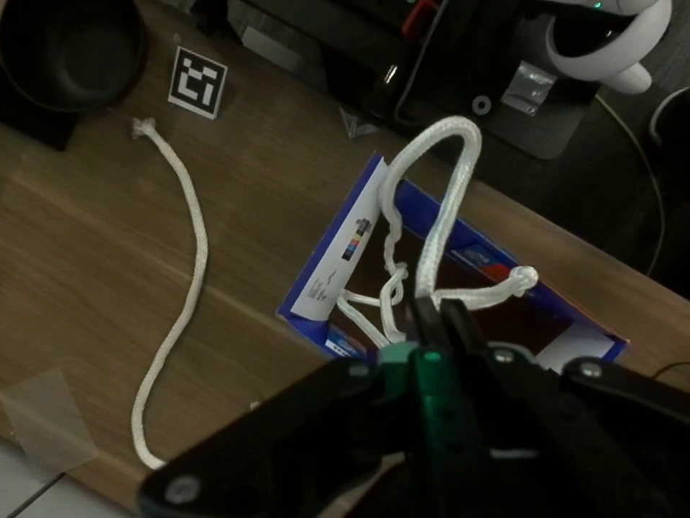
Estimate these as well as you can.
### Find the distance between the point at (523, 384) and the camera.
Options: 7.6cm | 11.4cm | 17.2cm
11.4cm

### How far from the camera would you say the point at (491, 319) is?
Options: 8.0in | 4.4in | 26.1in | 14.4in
26.1in

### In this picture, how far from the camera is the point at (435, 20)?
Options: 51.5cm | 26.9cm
51.5cm

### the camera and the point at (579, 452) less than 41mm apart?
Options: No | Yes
No

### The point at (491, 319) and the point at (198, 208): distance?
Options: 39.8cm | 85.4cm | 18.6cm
39.8cm

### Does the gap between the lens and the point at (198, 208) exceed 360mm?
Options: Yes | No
Yes

